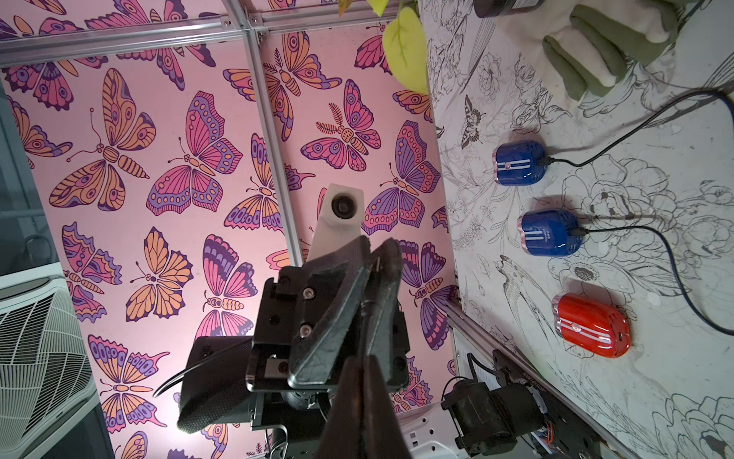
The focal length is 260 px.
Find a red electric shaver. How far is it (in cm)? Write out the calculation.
Position in the image: (591, 331)
Opposite edges: (583, 348), (598, 301)
Size in pixels = sqrt((598 - 583)^2 + (348 - 301)^2) = 49 px
Physical size ≈ 5.3 cm
Distance = focal length * physical size / size in pixels = 260 * 5.3 / 49 = 28.1 cm
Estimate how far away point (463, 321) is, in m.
0.66
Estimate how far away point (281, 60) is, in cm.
63.4
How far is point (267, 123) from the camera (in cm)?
61.6
